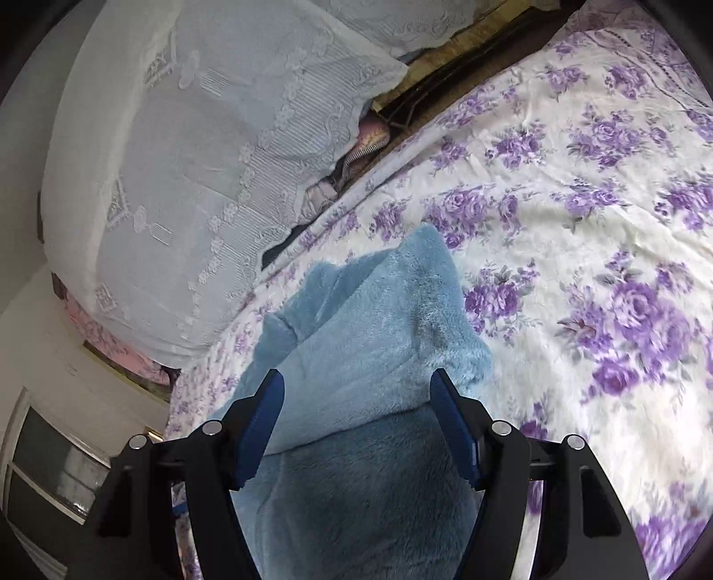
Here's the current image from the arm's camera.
**Question:** Which is further off, the spot at x=354, y=420 or the spot at x=371, y=309? Tell me briefly.
**Answer:** Farther: the spot at x=371, y=309

**Question:** please estimate depth for the spot at x=412, y=476
Measure in centimeters. A rough figure will do. Answer in a sentence.
**Answer:** It's about 12 centimetres away.

**Question:** please estimate depth for the spot at x=575, y=216
Measure in centimeters. A rough figure will do. Tell me briefly.
**Answer:** About 12 centimetres from the camera.

**Question:** Is the camera closer to the spot at x=214, y=386 than to the spot at x=260, y=232? True or false?
**Answer:** True

**Question:** The spot at x=244, y=410 is how far from the camera in centimeters? A rough figure will do. Tell me briefly.
**Answer:** Depth: 9 centimetres.

